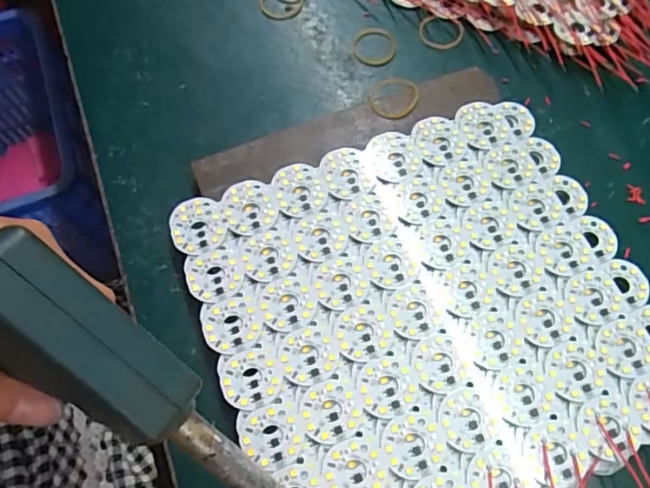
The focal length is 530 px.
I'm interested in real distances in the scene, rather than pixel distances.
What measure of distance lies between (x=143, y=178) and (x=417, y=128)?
175 millimetres

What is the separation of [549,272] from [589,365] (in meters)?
0.054

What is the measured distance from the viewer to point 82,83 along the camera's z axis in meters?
0.391

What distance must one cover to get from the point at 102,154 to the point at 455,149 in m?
0.226

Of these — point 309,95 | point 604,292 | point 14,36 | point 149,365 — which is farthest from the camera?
point 14,36

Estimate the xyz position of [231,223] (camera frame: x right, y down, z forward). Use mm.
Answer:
(-52, -10, 312)

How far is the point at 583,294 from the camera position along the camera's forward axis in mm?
281

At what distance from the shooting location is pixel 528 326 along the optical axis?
0.274m

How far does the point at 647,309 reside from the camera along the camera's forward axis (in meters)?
0.277

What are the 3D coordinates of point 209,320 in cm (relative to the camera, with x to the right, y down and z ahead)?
(-6.0, 4.1, 28.7)

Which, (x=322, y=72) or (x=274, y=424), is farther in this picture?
(x=322, y=72)

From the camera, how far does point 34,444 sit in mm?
298

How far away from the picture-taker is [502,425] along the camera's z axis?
0.831 ft

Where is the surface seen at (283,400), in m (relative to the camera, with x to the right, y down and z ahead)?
(-0.020, 0.079, 0.266)

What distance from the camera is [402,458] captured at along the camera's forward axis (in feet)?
0.818

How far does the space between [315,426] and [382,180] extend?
0.484ft

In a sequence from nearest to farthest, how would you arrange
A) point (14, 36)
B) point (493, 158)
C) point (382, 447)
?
point (382, 447), point (493, 158), point (14, 36)

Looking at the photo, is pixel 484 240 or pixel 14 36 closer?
pixel 484 240

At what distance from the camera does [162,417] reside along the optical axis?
18.0 cm

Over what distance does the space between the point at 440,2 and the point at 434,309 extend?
0.794ft

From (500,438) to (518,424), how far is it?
0.012 meters

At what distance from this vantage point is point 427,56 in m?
0.383

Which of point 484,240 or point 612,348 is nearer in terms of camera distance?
point 612,348
